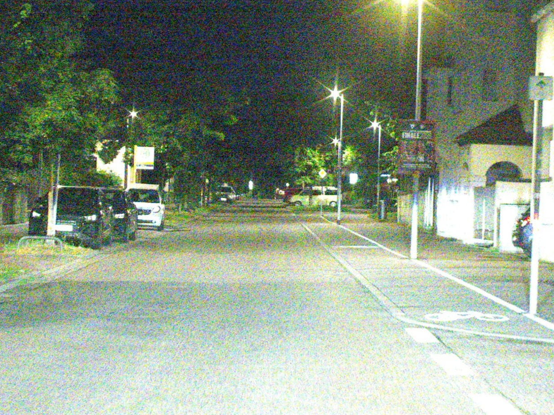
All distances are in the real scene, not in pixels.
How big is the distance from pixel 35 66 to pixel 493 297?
885 cm

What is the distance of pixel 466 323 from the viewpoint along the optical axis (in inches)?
692

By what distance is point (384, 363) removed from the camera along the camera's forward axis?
543 inches

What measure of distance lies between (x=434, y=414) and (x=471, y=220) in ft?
125

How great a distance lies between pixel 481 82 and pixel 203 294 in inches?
1045

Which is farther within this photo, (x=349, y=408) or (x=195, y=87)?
(x=195, y=87)

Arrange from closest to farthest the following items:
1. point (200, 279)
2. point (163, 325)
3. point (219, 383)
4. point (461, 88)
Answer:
point (219, 383), point (163, 325), point (200, 279), point (461, 88)

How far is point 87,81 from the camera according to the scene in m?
34.7

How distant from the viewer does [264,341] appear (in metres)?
15.6

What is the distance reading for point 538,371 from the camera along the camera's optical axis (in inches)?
517

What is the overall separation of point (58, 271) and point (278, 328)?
1071 cm

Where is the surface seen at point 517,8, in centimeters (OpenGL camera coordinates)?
(736, 604, -4698)

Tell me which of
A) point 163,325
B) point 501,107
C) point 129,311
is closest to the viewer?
point 163,325

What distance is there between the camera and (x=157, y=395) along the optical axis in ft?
38.0

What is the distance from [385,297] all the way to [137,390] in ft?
33.3

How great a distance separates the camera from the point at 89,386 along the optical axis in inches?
472

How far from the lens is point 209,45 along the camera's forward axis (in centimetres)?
6918

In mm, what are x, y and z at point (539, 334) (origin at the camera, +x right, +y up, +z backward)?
(2776, -1335, -16242)

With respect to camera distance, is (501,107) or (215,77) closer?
(501,107)

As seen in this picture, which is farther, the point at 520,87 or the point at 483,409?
the point at 520,87

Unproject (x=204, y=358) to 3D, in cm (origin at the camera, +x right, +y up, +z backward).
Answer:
(-66, -137, -1415)

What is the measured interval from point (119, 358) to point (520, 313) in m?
6.47

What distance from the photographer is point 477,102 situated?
4854cm
